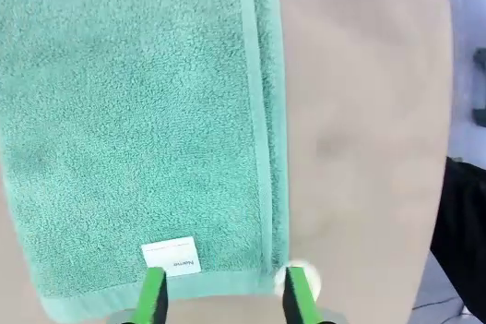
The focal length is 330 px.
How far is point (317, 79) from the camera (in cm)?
18.9
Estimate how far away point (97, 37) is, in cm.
17.5
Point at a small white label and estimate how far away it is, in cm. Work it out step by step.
Pixel: (169, 256)
Opposite edges: (147, 263), (197, 253)
Size in pixels = sqrt((197 - 147)^2 + (263 - 253)^2) = 51 px
Physical size: about 3.5 cm
Depth = focal length * physical size / size in pixels = 330 * 3.5 / 51 = 22.6 cm
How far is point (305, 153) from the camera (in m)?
0.204
